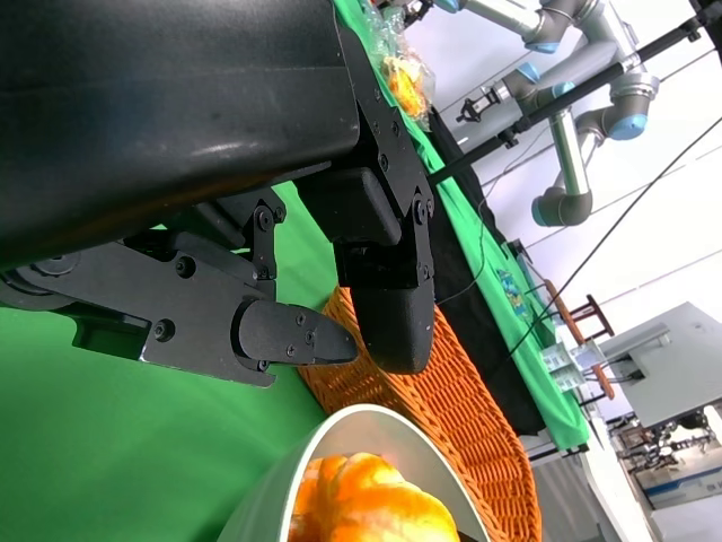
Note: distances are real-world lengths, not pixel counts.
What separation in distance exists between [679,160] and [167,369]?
2076 mm

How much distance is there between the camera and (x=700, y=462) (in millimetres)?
4698

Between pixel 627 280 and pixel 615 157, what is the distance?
0.51 metres

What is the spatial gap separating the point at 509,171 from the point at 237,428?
5.792 ft

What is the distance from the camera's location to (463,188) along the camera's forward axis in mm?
1175

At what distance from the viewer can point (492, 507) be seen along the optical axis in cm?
43.7

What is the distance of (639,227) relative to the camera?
181.2 cm

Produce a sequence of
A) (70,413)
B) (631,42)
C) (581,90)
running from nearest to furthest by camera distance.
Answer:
(70,413) < (581,90) < (631,42)

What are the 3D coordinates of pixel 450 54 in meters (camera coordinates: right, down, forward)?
(0.313, -0.834, 1.686)

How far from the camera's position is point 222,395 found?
29.1 centimetres

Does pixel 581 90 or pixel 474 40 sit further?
pixel 474 40

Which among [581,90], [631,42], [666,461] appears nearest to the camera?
[581,90]

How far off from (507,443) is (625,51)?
5.055 feet

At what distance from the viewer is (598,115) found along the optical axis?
5.117 ft

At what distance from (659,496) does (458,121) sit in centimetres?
543.4

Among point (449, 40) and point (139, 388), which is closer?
point (139, 388)

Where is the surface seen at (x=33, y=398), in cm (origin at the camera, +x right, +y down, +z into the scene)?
(-15.4, 5.8, 20.0)

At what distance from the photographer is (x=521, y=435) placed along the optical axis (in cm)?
103.0

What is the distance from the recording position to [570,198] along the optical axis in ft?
4.66

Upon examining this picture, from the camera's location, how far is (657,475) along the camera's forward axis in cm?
482.9

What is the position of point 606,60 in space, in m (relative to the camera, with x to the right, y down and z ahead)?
(0.807, -0.720, 1.484)

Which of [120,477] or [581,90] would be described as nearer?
[120,477]

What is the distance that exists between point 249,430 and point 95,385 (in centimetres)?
10.5
